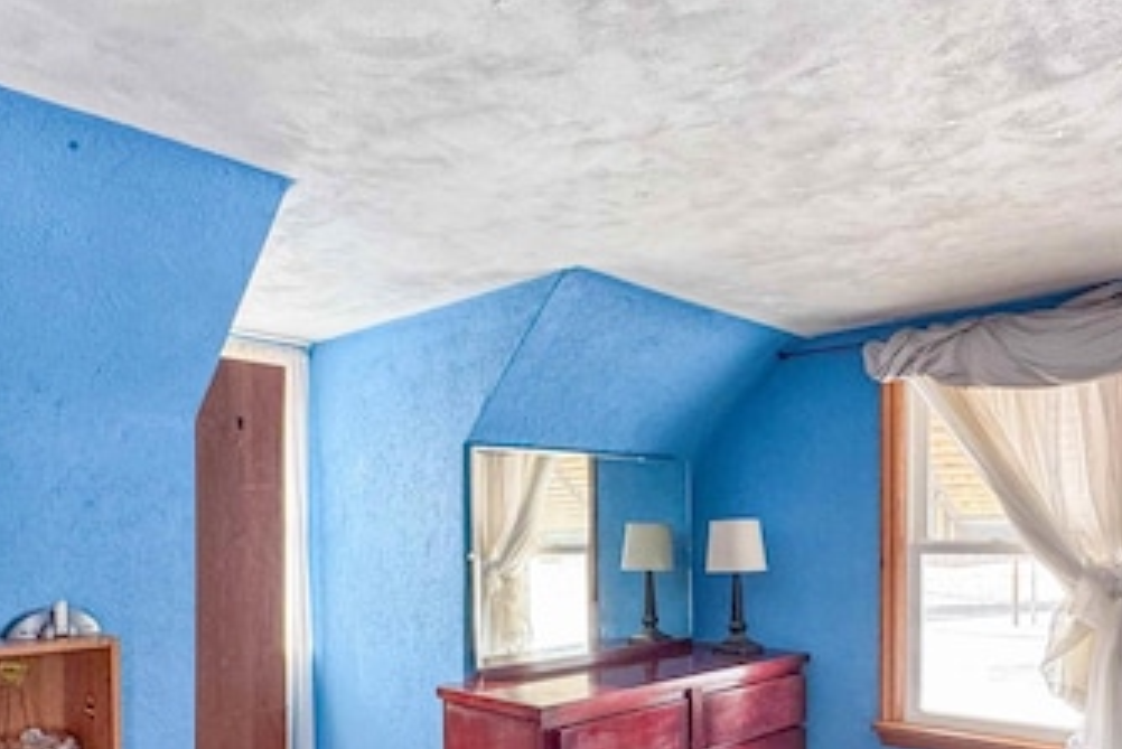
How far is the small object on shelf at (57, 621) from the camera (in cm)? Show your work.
Edges: (0, 635), (102, 627)
True size ≈ 24.5 cm
Size in pixels = √((102 − 0)² + (635 − 627)²) = 102 px
Focal length ≈ 870 px
Distance from the camera = focal length × true size ÷ size in pixels = 870 × 24.5 ÷ 102 = 209.0 cm
